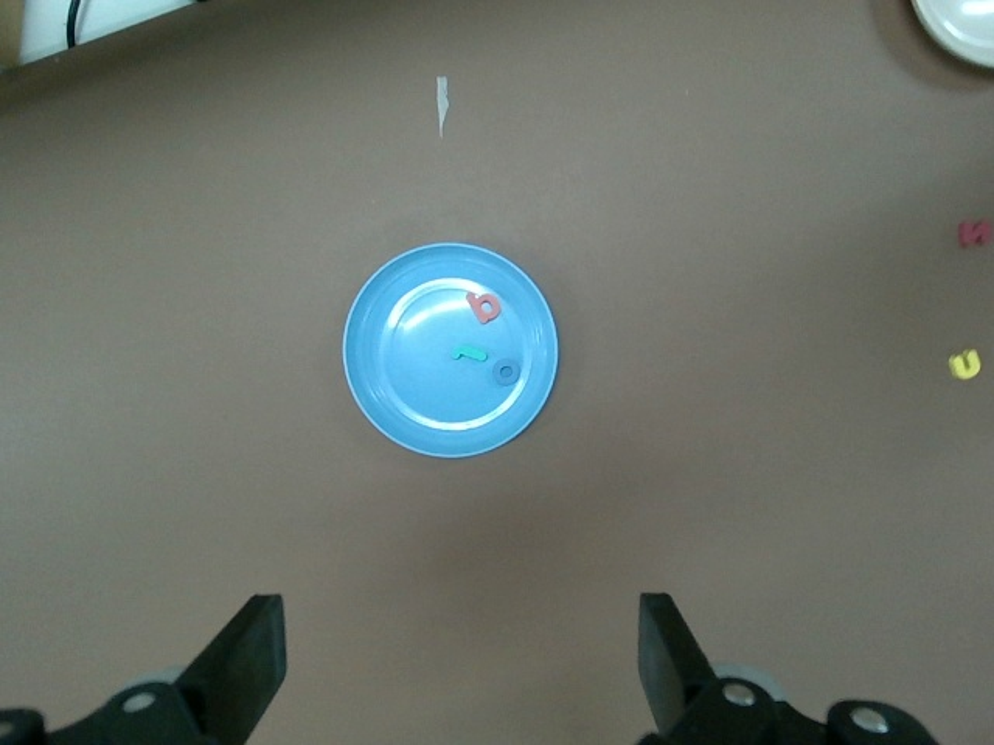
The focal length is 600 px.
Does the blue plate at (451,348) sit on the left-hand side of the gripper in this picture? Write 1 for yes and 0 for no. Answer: 1
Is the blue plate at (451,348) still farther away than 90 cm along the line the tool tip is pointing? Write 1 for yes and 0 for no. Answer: 0
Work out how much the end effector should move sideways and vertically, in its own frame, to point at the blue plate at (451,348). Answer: left: 3.9 cm, up: 5.5 cm
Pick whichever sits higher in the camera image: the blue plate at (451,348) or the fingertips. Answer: the blue plate at (451,348)
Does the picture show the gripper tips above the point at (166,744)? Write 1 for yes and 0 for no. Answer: 1
